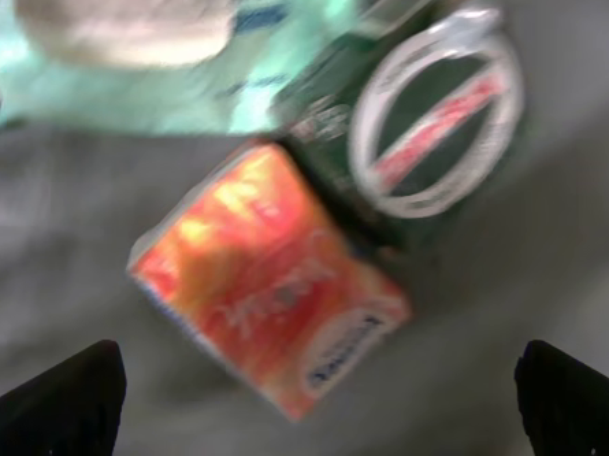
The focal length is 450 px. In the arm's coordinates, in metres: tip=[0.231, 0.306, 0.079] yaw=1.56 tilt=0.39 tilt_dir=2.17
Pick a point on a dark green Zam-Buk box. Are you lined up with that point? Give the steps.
Dark green Zam-Buk box: pixel (400, 111)
Going straight down, the gripper lands at: (274, 299)
Offset right in the image ≈ 0.033 m
Offset up in the image ≈ 0.053 m
Image right, in the arm's axes = (cos(yaw), sin(yaw)) = (cos(1.56), sin(1.56)) = (0.011, 1.000)
Image up, in the arm's axes = (-sin(yaw), cos(yaw)) = (-1.000, 0.011)
Move = offset right · image right + offset up · image up = 0.033 · (0.011, 1.000) + 0.053 · (-1.000, 0.011) = (-0.053, 0.034) m
Goal = tip + move = (0.231, 0.306) + (-0.053, 0.034) = (0.178, 0.340) m
Distance to move = √((-0.053)² + 0.034²) = 0.063 m
Lined up (within 0.02 m)? 0.063 ≥ 0.02, so no
